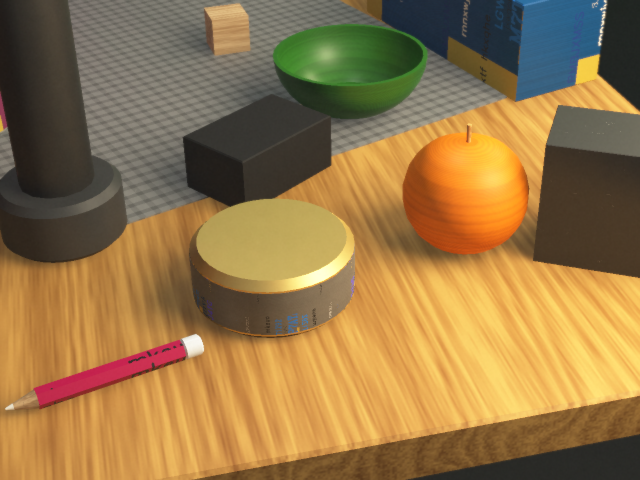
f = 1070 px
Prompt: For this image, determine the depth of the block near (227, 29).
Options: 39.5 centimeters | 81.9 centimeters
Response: 81.9 centimeters

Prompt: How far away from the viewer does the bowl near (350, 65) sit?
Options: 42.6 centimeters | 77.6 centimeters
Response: 77.6 centimeters

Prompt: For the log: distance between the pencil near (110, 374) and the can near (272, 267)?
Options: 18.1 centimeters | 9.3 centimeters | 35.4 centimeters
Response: 9.3 centimeters

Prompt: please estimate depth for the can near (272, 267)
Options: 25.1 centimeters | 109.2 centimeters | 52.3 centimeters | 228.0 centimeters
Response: 52.3 centimeters

